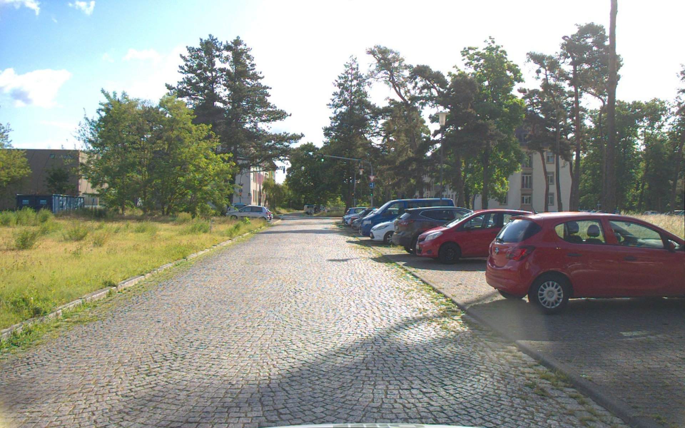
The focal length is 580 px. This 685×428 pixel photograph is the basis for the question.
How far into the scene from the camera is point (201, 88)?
228 ft

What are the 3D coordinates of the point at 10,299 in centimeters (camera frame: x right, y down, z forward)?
(-465, 116, 795)

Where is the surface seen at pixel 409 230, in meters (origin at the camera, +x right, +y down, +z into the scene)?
(2.03, 0.64, 18.94)

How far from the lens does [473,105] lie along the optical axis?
54229 millimetres

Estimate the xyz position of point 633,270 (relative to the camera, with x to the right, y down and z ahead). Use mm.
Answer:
(4331, 873, 8748)

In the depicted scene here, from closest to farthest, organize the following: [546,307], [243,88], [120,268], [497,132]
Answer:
1. [546,307]
2. [120,268]
3. [497,132]
4. [243,88]

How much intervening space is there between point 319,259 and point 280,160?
172 ft

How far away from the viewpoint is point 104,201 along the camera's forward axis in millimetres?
48038

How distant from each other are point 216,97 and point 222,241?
4536 cm

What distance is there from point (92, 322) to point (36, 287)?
5.36 ft

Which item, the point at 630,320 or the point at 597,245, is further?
the point at 597,245

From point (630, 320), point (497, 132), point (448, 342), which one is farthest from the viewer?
point (497, 132)

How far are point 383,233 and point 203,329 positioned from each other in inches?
732

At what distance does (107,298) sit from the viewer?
9903 mm

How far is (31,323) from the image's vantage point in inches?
294

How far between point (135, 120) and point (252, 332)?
1699 inches

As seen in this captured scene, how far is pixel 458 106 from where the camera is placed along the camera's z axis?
56.7 m

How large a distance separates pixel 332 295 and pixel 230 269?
4.93 metres

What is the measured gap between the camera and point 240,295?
9535 millimetres

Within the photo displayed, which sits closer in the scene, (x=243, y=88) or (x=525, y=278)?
(x=525, y=278)

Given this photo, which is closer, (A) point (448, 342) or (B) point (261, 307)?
(A) point (448, 342)

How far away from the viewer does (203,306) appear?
8670mm

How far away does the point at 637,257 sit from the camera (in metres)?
8.77
